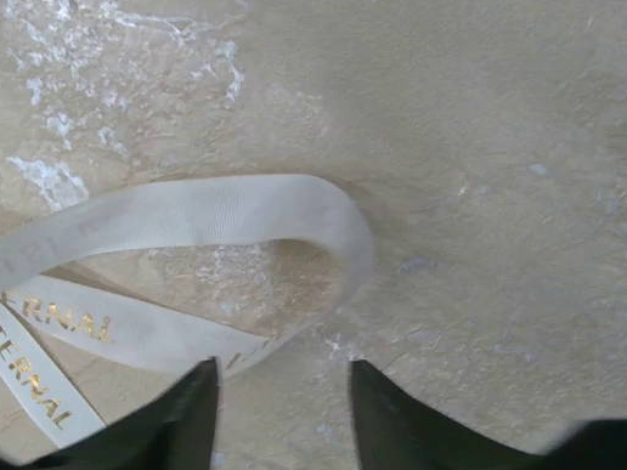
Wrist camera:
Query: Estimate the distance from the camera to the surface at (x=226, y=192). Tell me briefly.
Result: I'd say 187 mm.
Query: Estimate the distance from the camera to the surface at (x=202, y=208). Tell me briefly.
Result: I'd say 189 mm.
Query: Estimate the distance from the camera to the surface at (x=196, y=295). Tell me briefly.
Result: I'd say 198 mm.
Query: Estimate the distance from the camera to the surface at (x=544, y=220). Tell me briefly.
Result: I'd say 181 mm.
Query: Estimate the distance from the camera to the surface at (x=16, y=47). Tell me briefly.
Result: I'd say 181 mm.
